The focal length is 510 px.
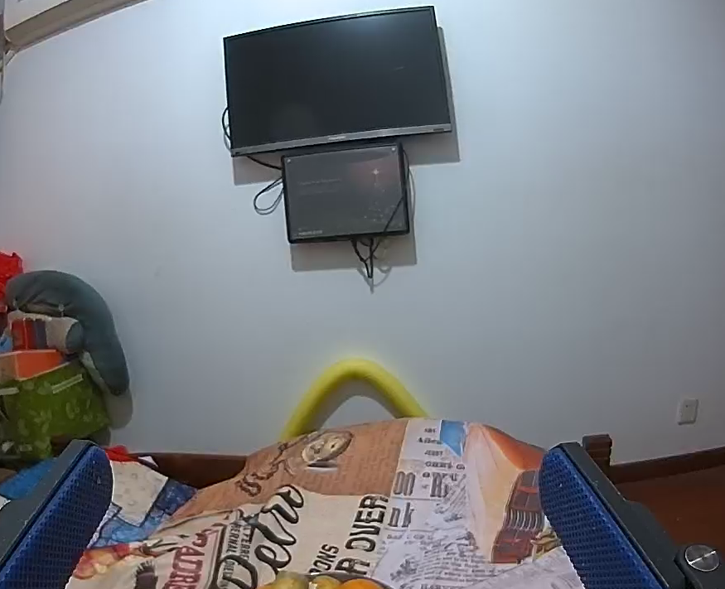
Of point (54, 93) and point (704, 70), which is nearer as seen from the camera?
point (704, 70)

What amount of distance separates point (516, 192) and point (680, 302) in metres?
0.732

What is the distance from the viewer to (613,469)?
5.556 ft

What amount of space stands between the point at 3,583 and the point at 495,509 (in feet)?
2.379

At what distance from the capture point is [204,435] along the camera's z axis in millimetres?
1852

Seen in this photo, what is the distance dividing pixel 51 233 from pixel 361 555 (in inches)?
73.68

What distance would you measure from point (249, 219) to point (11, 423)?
1126mm

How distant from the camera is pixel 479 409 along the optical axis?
1720 millimetres

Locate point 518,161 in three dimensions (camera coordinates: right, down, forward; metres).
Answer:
(0.517, -0.436, 1.603)

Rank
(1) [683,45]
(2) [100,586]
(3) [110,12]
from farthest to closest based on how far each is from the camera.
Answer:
(3) [110,12] > (1) [683,45] > (2) [100,586]

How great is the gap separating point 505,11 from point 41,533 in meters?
1.872

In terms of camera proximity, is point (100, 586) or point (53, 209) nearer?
point (100, 586)

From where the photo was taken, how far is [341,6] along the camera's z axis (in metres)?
1.602

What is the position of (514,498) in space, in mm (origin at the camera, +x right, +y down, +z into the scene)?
(234, 306, 712)

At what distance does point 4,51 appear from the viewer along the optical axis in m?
1.775

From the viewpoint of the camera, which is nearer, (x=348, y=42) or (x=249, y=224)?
(x=348, y=42)

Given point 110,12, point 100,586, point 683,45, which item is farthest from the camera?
point 110,12

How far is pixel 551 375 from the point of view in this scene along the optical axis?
5.503ft

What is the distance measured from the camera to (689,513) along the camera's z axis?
1389 millimetres

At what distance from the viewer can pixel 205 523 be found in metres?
0.734

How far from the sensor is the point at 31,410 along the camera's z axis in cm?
143.5

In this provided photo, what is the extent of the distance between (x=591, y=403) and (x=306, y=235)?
115.0 centimetres

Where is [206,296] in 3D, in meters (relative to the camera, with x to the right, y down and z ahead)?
(-0.557, 0.008, 1.783)
